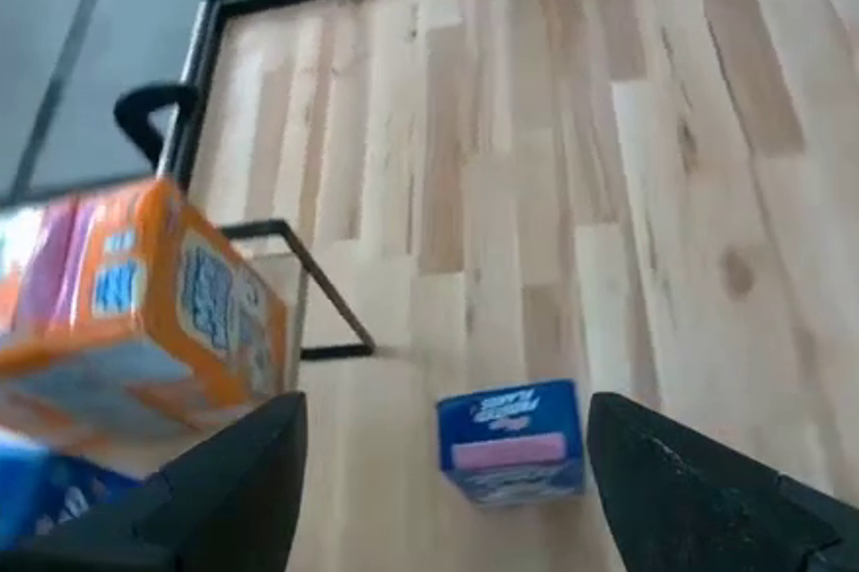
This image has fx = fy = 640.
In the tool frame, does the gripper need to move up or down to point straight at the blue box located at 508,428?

Down.

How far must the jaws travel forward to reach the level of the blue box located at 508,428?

18 cm.

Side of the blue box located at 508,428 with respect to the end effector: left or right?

Right.

